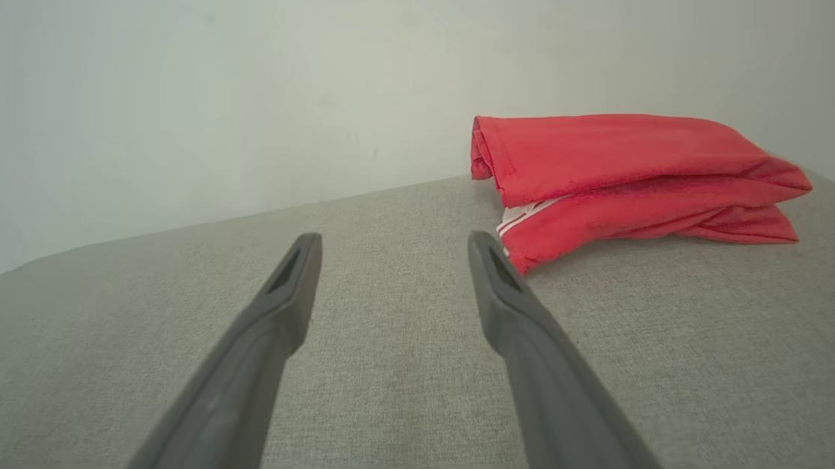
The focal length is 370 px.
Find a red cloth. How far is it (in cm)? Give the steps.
Pixel: (660, 175)
Endpoints: (500, 194), (810, 189)
Span in pixels = √((810 - 500)² + (194 - 189)²) = 310 px
Actual span ≈ 19.5 cm
Depth = focal length × actual span / span in pixels = 370 × 19.5 / 310 = 23.3 cm
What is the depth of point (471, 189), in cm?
38.7
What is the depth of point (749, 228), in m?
0.235
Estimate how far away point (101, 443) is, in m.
0.207
